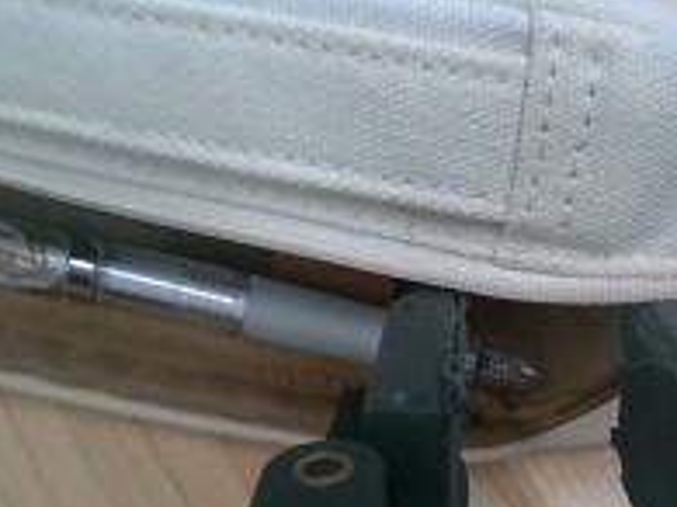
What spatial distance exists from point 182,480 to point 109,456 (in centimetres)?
1.5

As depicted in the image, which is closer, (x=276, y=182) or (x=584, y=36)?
(x=584, y=36)

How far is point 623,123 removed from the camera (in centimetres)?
9.7

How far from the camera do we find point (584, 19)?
84 mm

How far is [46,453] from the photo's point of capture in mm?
153

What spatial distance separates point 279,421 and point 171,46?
0.07 m

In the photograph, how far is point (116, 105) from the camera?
0.382ft

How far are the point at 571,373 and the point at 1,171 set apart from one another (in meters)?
0.10

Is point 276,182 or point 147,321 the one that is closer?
point 276,182

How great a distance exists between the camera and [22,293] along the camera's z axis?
16.0 centimetres

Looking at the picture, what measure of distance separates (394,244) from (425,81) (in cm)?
2.4

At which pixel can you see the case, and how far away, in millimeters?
(265,43), 107 millimeters

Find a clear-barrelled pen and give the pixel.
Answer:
[144,289]

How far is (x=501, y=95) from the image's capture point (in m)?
0.10

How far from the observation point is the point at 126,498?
0.15 meters

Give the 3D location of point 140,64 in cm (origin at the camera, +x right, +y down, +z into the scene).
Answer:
(-2.7, -2.6, 11.4)

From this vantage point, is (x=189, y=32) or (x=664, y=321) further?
(x=189, y=32)

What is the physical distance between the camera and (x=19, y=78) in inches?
4.78

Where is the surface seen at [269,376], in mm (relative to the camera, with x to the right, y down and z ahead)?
(-13, 23, 147)
